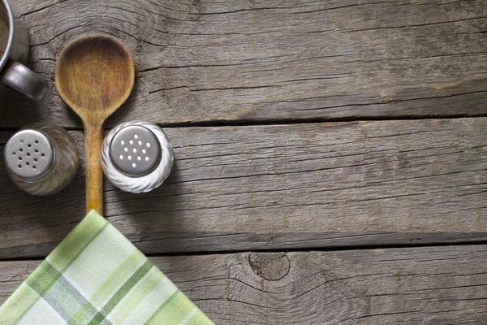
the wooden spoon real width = 0.053 metres
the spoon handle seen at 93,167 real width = 0.011 metres
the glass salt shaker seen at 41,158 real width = 0.052 metres
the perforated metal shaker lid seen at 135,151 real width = 0.036 metres
